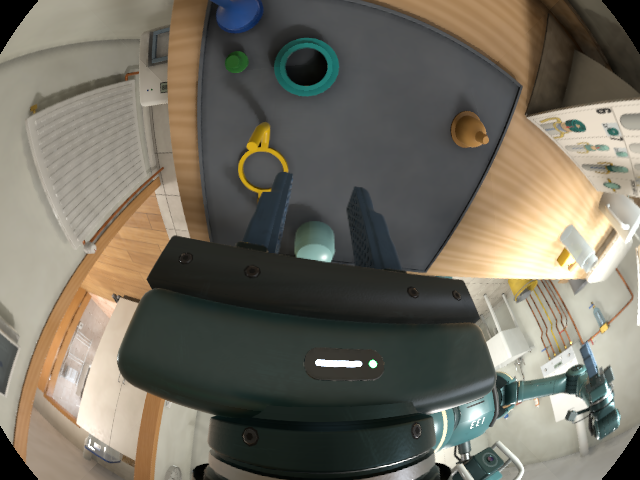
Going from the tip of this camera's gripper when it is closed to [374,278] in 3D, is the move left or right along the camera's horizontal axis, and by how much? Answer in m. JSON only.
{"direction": "right", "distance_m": 0.016}

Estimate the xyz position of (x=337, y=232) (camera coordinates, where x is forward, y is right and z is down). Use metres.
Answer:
(0.315, 0.025, -0.011)

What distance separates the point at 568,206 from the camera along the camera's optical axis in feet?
0.904

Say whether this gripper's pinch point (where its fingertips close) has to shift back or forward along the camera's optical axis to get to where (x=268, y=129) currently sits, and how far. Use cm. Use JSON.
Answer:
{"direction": "forward", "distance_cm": 5.7}

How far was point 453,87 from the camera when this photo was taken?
6.92 inches

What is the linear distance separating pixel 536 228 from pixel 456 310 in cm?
49.5

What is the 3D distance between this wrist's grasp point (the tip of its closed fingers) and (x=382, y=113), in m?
0.134

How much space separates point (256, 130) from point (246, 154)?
6.0 cm

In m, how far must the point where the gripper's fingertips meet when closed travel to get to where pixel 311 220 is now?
0.152

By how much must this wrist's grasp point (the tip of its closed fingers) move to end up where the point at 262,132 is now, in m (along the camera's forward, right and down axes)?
(0.030, -0.052, -0.064)

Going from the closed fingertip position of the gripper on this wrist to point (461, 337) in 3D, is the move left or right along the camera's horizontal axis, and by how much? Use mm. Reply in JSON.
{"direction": "right", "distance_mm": 44}

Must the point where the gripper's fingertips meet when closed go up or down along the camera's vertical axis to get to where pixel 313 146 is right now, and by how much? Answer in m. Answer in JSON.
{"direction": "up", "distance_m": 0.071}

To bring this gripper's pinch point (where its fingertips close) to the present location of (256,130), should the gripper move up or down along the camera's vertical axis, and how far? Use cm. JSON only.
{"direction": "up", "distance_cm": 6.5}

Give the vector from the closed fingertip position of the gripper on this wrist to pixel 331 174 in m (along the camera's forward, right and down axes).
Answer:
(0.106, 0.013, -0.045)

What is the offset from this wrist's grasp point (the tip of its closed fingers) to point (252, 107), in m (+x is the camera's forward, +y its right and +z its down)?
(0.050, -0.072, -0.107)

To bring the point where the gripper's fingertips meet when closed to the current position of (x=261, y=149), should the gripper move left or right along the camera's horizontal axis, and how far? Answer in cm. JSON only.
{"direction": "left", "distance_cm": 6.5}

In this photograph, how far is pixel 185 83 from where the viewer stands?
0.175 meters

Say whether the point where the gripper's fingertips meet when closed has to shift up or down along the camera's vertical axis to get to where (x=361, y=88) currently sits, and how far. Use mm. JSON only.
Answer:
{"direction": "up", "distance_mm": 121}

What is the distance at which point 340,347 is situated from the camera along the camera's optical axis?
0.048 meters
